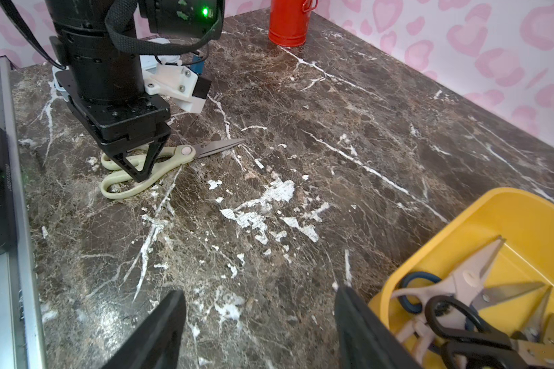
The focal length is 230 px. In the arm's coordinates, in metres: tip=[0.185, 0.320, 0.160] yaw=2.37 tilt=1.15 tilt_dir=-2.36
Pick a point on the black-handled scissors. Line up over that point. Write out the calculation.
Black-handled scissors: pixel (487, 347)
Going straight down, the gripper lands at: (250, 341)
Gap right in the picture ≈ 0.188 m
Gap up in the picture ≈ -0.005 m
Picture right, in the arm's axes = (cos(yaw), sin(yaw)) = (cos(2.37), sin(2.37)) = (-0.717, 0.697)
Picture up, in the arm's axes = (-sin(yaw), cos(yaw)) = (-0.697, -0.717)
Move = gap right * picture right + gap up * picture up = 0.188 * (-0.717, 0.697) + (-0.005) * (-0.697, -0.717) = (-0.131, 0.135) m
Goal = tip + move = (0.185, 0.320) + (-0.131, 0.135) = (0.054, 0.455) m
Distance to move = sqrt((-0.131)^2 + 0.135^2) = 0.188 m
Lined up before the move (within 0.02 m)? 0.188 >= 0.02, so no
